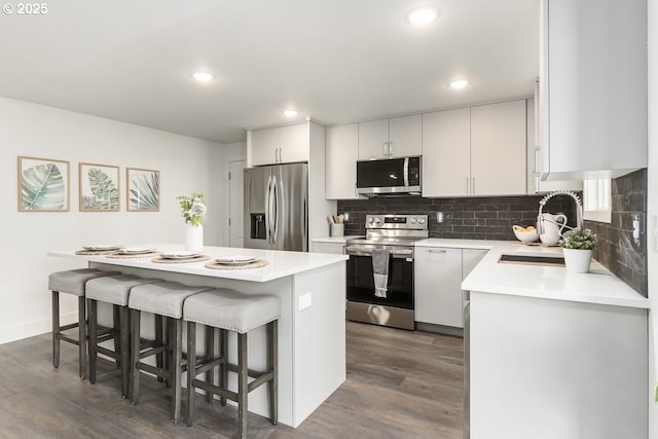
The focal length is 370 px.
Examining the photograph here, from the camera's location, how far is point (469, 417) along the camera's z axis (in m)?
1.57

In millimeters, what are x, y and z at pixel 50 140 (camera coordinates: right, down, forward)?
(-2731, -777, 3594)

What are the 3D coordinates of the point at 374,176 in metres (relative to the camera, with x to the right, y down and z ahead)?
(0.51, -0.48, 4.04)

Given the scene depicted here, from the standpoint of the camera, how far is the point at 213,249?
2.90m

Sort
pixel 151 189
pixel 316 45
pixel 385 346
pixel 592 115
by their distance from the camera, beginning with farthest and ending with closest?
pixel 151 189, pixel 385 346, pixel 316 45, pixel 592 115

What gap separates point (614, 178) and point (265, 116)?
124 inches

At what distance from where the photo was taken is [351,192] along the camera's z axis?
4.26 metres

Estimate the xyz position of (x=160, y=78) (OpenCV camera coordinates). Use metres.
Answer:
(-1.29, -1.08, 2.81)

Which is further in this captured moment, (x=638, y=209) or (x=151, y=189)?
(x=151, y=189)

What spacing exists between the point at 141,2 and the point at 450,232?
341 centimetres

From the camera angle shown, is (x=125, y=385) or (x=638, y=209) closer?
(x=638, y=209)

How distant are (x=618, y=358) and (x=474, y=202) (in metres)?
2.73

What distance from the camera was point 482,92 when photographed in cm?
318

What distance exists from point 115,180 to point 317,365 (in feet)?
10.8

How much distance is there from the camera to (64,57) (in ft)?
8.00

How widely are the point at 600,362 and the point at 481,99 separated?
2.65 meters

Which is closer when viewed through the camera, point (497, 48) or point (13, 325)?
point (497, 48)

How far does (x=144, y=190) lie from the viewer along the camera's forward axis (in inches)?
174

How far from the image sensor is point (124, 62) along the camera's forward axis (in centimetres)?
252

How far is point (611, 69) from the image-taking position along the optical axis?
1.34m

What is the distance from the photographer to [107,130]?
4.05 m

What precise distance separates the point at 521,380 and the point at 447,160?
2.63 metres

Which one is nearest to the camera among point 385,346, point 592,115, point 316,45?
point 592,115
